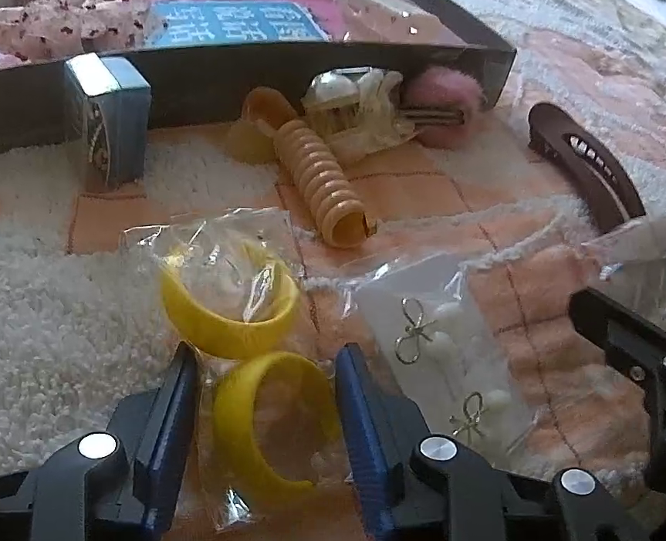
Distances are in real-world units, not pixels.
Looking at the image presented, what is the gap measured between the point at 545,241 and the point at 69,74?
195mm

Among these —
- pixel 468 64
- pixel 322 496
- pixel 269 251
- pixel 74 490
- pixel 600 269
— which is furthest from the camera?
pixel 468 64

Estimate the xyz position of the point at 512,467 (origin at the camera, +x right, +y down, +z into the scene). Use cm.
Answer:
(5.6, 5.9, 12.8)

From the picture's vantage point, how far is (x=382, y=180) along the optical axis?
0.192m

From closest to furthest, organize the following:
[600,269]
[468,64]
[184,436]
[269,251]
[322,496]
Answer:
[184,436] < [322,496] < [269,251] < [600,269] < [468,64]

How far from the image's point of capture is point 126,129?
0.151 m

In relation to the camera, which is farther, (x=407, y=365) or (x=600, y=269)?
(x=600, y=269)

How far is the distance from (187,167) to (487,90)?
173mm

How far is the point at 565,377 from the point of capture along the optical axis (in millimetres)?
153

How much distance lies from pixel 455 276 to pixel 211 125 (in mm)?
123

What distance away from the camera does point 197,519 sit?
103mm

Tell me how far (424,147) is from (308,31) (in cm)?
12.9

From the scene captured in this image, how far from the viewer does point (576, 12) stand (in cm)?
48.7

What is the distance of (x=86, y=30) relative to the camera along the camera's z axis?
0.609ft

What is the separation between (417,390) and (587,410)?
74mm

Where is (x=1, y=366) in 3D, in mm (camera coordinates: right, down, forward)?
(-90, 28, 106)

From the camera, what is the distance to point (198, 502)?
105 millimetres

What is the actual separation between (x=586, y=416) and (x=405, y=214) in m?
0.102

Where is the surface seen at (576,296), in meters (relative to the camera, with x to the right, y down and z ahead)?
(0.084, 0.010, 0.149)

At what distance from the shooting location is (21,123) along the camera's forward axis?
0.521 ft

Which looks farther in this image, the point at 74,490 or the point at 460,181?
the point at 460,181

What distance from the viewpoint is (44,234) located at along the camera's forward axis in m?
0.139

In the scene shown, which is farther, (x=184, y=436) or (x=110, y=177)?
(x=110, y=177)
